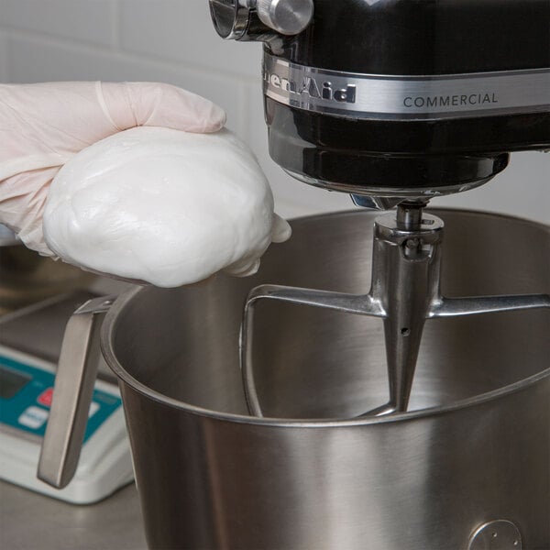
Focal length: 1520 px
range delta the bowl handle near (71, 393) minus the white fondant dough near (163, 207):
10.8 centimeters
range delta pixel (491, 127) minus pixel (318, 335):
-20.9 centimeters
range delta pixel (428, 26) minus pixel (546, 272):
-18.8 centimeters
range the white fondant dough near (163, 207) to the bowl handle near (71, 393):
14.8 centimeters
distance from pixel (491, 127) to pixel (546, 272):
18.4 centimeters
